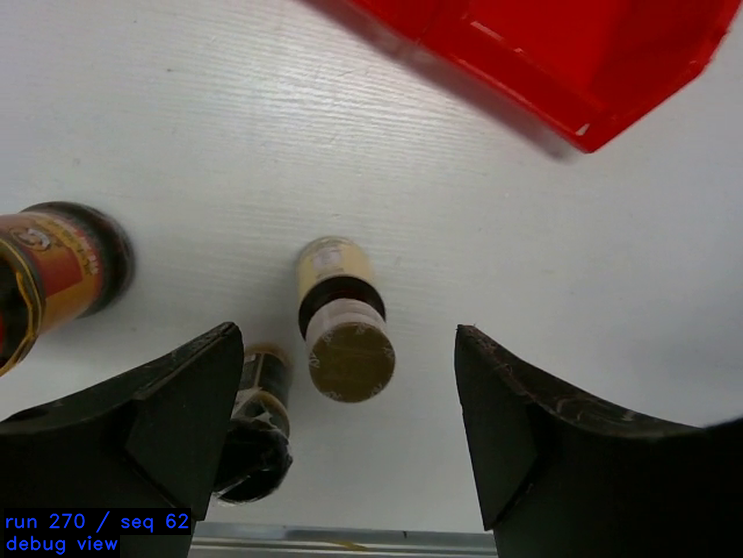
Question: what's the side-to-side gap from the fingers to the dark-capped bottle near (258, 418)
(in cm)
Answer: 4.1 left

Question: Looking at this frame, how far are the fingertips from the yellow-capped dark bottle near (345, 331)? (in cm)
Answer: 0.7

